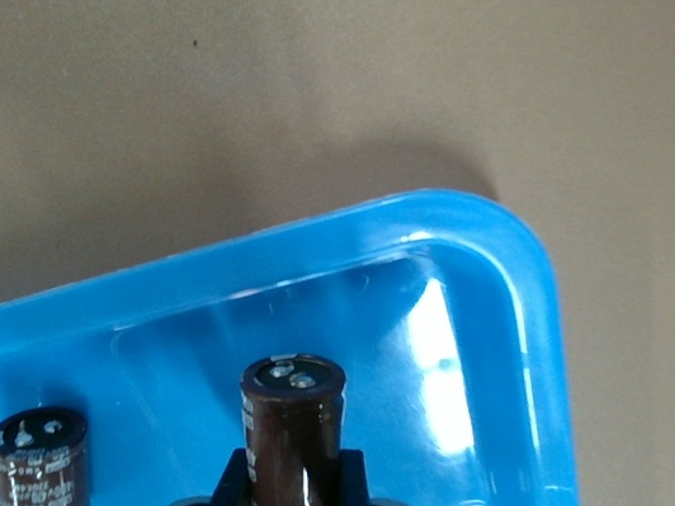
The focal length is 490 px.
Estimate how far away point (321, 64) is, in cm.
14.0
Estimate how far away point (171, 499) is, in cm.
19.4
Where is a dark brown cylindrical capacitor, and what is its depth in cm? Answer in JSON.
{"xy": [37, 447], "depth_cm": 16.1}
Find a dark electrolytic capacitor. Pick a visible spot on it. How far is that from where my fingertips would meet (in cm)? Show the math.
Where the fingertips would meet: pixel (296, 495), depth ≈ 16.4 cm
Dark electrolytic capacitor: pixel (291, 392), depth ≈ 12.6 cm
Ahead = object depth − fingertip depth = 12.6 − 16.4 = -3.8 cm
Right of the fingertips ≈ 0.1 cm
Down from the fingertips ≈ -4.1 cm
Distance = √(ahead² + right² + down²) = √((-3.8)² + 0.1² + (-4.1)²) = 5.6 cm
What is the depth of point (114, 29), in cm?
13.7
